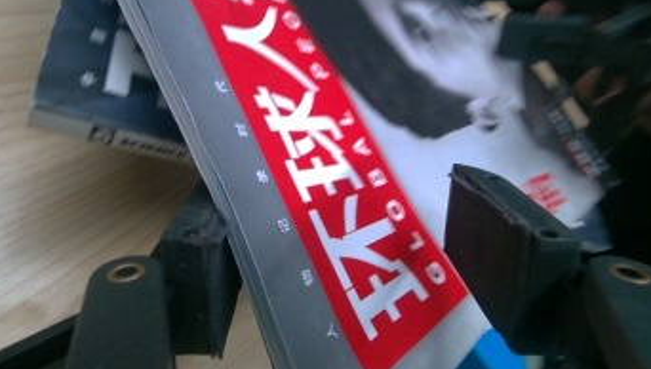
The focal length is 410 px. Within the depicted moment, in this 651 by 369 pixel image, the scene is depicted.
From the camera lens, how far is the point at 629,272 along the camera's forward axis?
6.7cm

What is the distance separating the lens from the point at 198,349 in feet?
0.240

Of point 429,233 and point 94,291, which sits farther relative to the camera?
point 429,233

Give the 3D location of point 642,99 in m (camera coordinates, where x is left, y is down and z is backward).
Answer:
(-0.217, -0.058, -0.290)

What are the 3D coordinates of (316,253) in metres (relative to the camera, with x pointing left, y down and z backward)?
(0.002, 0.017, -0.104)

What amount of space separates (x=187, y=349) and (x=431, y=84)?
0.470ft

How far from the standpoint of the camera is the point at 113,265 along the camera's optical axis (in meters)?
0.067

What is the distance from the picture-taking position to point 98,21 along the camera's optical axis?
0.102 metres

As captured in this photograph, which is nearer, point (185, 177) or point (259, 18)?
point (259, 18)

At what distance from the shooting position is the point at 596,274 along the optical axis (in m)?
0.065

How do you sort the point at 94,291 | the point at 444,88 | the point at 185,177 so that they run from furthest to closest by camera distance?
1. the point at 444,88
2. the point at 185,177
3. the point at 94,291

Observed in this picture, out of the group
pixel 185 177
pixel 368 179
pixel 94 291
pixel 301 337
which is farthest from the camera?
pixel 185 177

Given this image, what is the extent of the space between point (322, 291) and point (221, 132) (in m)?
0.046

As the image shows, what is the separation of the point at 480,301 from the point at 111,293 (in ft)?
0.228

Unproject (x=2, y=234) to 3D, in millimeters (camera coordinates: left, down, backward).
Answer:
(91, 14, -111)

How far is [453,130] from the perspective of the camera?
0.171 metres

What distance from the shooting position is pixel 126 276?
66mm

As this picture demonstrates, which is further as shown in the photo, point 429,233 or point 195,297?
point 429,233

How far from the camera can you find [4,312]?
10.6 centimetres

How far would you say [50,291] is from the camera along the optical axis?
0.113m

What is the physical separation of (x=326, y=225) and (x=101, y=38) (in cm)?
7.5

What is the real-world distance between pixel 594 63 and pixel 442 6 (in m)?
0.085

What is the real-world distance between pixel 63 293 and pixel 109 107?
58 mm
